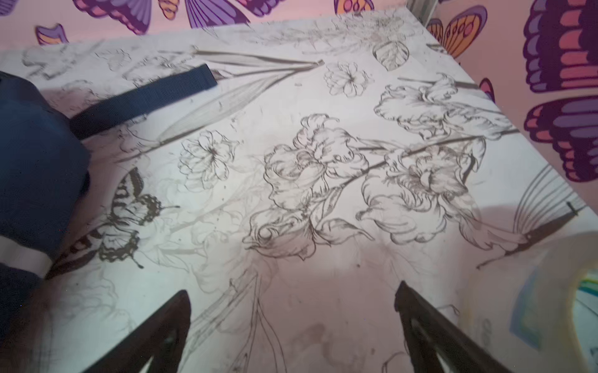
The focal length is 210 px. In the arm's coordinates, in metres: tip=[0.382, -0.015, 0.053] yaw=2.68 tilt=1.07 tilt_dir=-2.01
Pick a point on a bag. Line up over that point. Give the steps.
Bag: pixel (44, 156)
Going straight down, the gripper lands at: (293, 311)
Offset right in the picture ≈ -0.151 m
Offset up in the picture ≈ 0.075 m
Picture right, in the arm's axes = (cos(yaw), sin(yaw)) = (cos(2.68), sin(2.68)) = (-0.895, 0.445)
Picture up, in the arm's axes = (-sin(yaw), cos(yaw)) = (-0.445, -0.895)
Move = offset right * picture right + offset up * picture up = -0.151 * (-0.895, 0.445) + 0.075 * (-0.445, -0.895) = (0.102, -0.134) m
Goal = tip + move = (0.382, -0.015) + (0.102, -0.134) = (0.484, -0.149) m
Distance to move = sqrt(0.102^2 + (-0.134)^2) = 0.168 m
Lined up before moving (within 0.02 m)? 0.168 >= 0.02, so no
